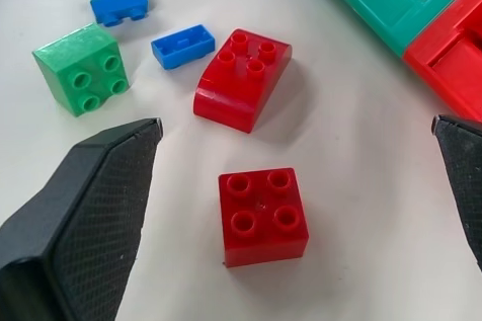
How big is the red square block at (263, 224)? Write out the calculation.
Actual size ≈ 3.4 cm
Opposite edges: (258, 170), (267, 261)
Apparent size = √((267 - 258)² + (261 - 170)²) = 91 px
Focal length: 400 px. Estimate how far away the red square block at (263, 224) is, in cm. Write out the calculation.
Depth = focal length × actual size / apparent size = 400 × 3.4 / 91 = 14.9 cm
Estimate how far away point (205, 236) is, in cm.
16.0
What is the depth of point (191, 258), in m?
0.15
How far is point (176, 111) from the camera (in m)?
0.21
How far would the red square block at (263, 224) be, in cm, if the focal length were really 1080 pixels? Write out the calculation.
Depth = focal length × actual size / apparent size = 1080 × 3.4 / 91 = 40.4 cm
